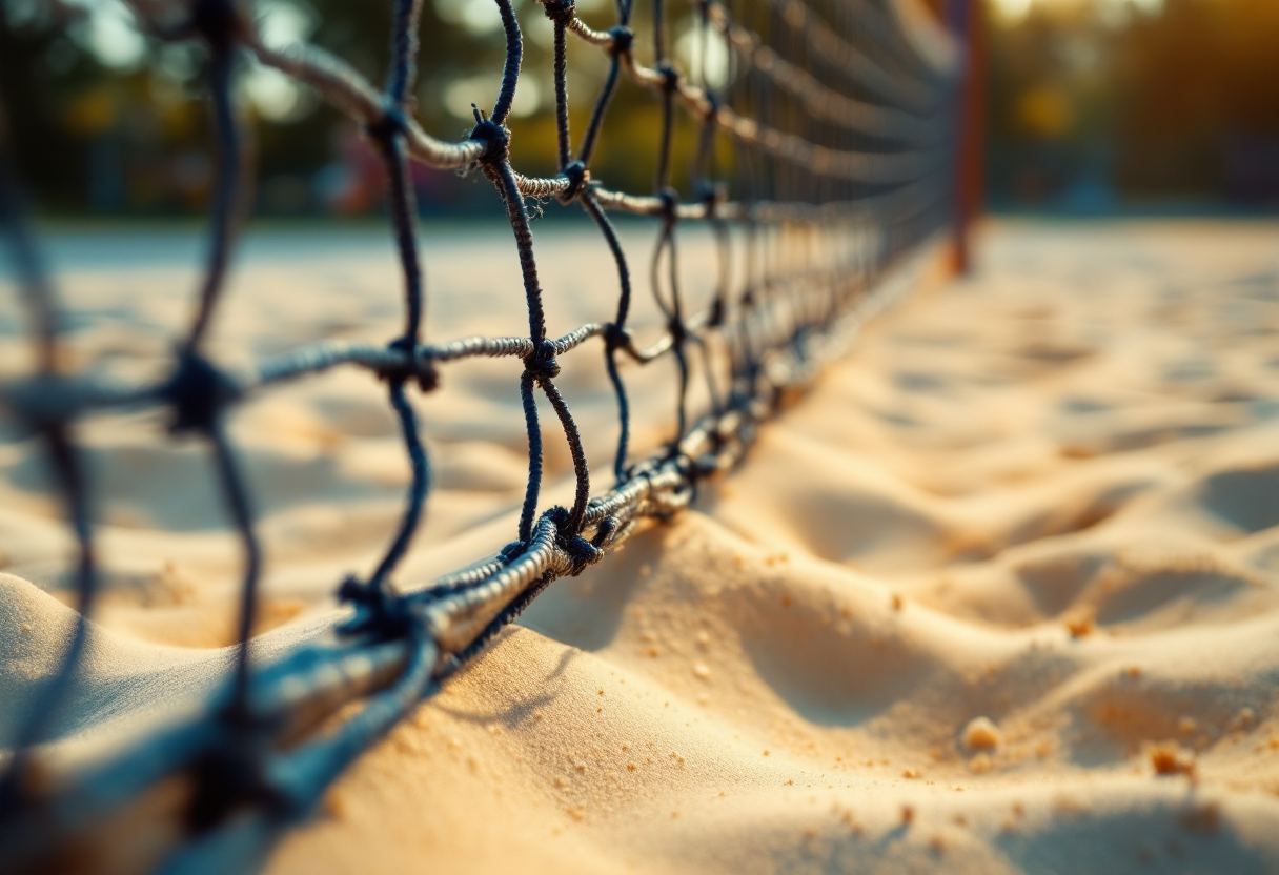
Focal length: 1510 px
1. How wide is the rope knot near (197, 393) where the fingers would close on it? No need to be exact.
20 millimetres.
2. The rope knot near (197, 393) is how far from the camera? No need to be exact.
402 millimetres.
